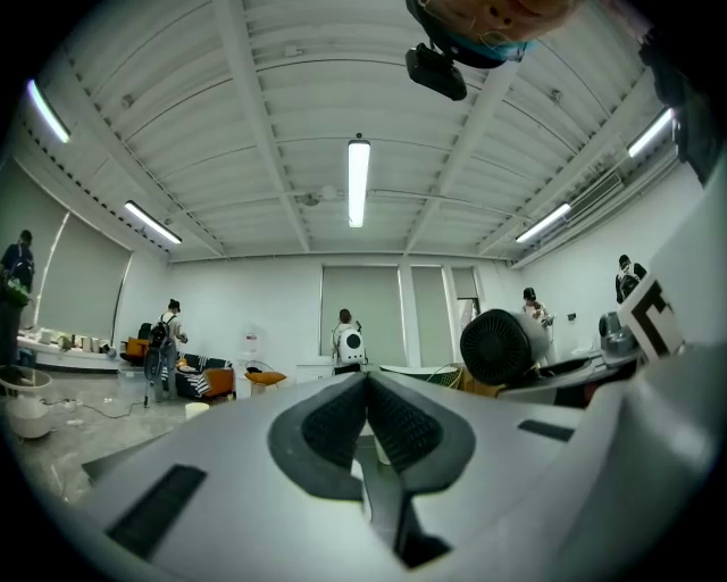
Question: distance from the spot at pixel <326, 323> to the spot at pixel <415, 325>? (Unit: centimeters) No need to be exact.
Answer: roughly 155 cm

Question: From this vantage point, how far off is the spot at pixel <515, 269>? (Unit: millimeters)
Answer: roughly 3546 mm

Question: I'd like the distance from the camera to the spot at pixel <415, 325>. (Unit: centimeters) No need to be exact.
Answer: roughly 294 cm

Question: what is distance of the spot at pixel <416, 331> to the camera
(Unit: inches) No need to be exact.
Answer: roughly 115 in

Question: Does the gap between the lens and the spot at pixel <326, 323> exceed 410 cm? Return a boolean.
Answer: false

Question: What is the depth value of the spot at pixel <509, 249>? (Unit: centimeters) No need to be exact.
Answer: roughly 326 cm

